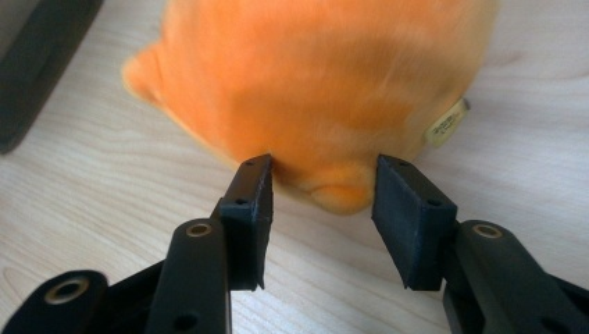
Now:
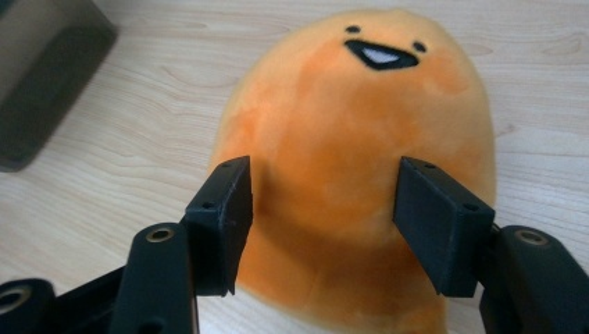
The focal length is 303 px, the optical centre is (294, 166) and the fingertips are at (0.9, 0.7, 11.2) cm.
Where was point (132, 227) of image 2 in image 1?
[126, 211]
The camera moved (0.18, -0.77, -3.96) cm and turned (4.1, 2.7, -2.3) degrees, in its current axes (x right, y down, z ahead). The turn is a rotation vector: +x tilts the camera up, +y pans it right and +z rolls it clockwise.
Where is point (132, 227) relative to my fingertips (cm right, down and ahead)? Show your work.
Same point in image 1: (126, 211)
Lens distortion: small
With the camera's turn undone = (126, 211) rotated by (-4.1, -2.7, 2.3) degrees = (102, 228)
Shift in x = 102 - 132 = -30 px
Pixels from centre = 102 - 294 = -192 px
Depth = (focal length × move right - pixels from centre × move ahead) / shift = (303 × 0.18 - (-192) × (-3.96)) / (-30) = (54.54 - 760.32) / (-30) = -705.78 / (-30) = 23.5 cm
Right of the camera = (x - centre x) × depth / focal length = (132 - 294) × 23.5 / 303 = -12.6 cm
Down from the camera = (y - centre y) × depth / focal length = (227 - 166) × 23.5 / 303 = 4.7 cm
From the fingertips = (right, down, depth) - fingertips = (-12.6, 4.7, 23.5) - (0.9, 0.7, 11.2) = (-13.5, 4.0, 12.3) cm
Between the fingers? no
